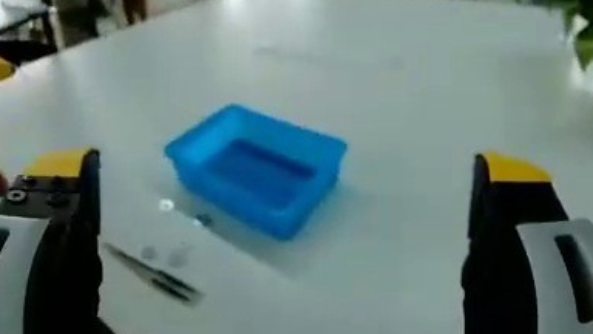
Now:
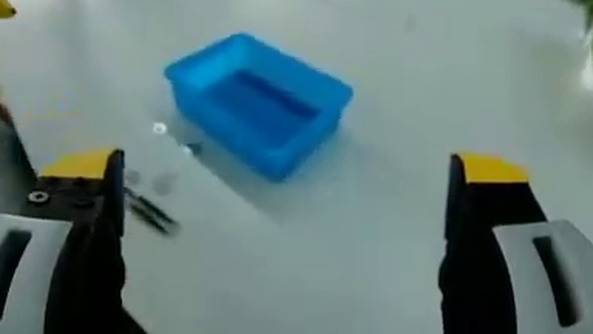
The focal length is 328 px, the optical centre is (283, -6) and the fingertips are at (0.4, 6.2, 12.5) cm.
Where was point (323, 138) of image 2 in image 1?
[324, 194]
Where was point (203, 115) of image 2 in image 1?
[206, 187]
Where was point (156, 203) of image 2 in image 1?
[175, 275]
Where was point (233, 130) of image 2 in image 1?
[237, 198]
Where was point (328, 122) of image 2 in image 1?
[326, 178]
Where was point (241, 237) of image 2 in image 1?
[260, 296]
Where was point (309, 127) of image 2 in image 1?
[309, 185]
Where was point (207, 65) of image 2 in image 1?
[204, 139]
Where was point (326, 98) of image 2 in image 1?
[322, 156]
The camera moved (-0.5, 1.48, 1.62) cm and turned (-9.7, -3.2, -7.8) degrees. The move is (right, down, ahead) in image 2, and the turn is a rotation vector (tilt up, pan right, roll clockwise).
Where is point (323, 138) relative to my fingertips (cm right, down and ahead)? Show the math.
In image 1: (324, 194)
Lens distortion: too large to triangulate
Estimated depth ~ 31.4 cm
Right of the camera ~ 4.1 cm
Down from the camera ~ 14.8 cm
From the fingertips = (right, down, depth) - fingertips = (4.1, 14.8, 31.4) - (0.4, 6.2, 12.5) = (3.7, 8.6, 18.9) cm
Between the fingers? no
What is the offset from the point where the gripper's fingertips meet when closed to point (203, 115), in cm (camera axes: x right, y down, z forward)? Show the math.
In image 1: (206, 187)
Lens distortion: too large to triangulate
Estimated depth ~ 31.1 cm
Right of the camera ~ -8.2 cm
Down from the camera ~ 12.3 cm
From the fingertips = (right, down, depth) - fingertips = (-8.2, 12.3, 31.1) - (0.4, 6.2, 12.5) = (-8.6, 6.1, 18.6) cm
Between the fingers? no
